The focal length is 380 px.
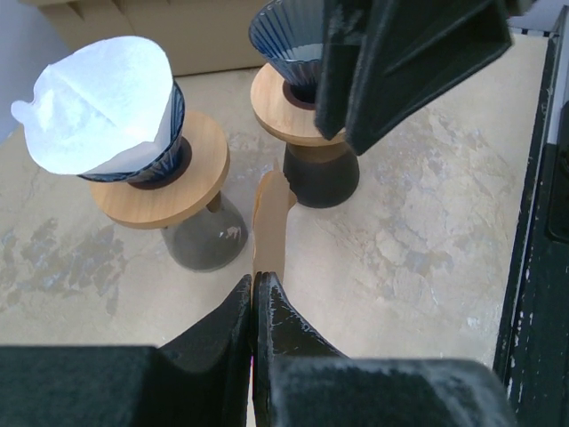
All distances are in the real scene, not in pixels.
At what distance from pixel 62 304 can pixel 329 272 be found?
29.6 cm

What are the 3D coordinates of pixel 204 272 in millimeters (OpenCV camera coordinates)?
(-87, 65, 418)

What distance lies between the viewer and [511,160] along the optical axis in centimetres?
44.7

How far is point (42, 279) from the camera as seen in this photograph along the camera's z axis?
43.8cm

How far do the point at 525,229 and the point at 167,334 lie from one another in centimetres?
38.8

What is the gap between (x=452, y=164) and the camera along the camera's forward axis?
0.454m

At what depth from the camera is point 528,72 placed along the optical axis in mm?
517

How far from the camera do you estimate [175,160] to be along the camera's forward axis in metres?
0.307

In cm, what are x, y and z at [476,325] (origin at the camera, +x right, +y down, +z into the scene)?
(18.0, 10.5, 35.7)

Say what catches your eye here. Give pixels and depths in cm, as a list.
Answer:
- empty dripper (289, 36): 33.0 cm

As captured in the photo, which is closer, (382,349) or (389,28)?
(389,28)

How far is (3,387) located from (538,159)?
0.524 metres

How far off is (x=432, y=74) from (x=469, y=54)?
0.051 ft

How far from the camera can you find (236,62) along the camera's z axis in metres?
0.571

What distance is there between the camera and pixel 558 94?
0.487 meters

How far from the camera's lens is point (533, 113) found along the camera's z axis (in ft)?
1.571

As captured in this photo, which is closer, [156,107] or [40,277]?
[156,107]
